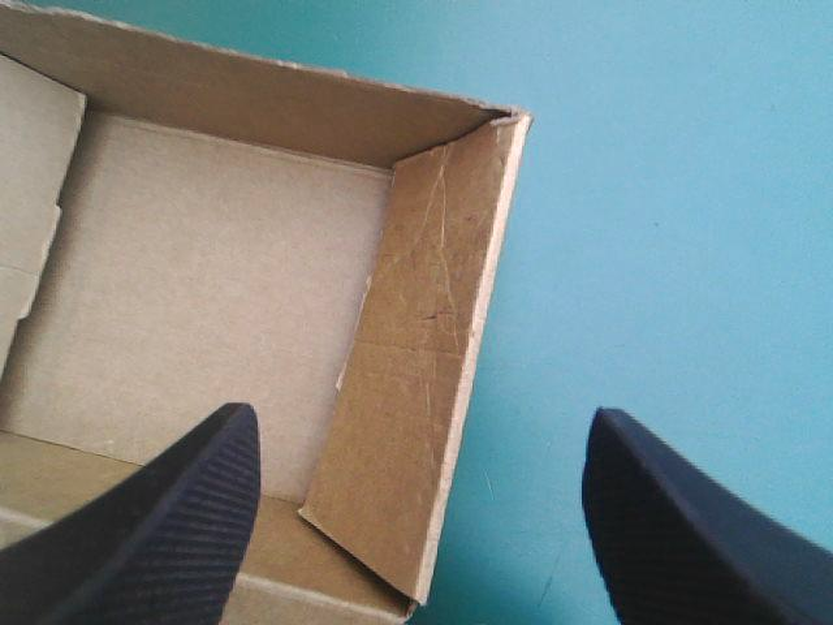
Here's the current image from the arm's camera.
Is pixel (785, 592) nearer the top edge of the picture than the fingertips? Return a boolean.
false
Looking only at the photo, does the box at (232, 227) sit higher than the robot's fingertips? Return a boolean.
true
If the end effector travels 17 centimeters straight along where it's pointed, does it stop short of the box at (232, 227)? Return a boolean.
true
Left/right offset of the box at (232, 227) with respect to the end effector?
0.098 meters to the left
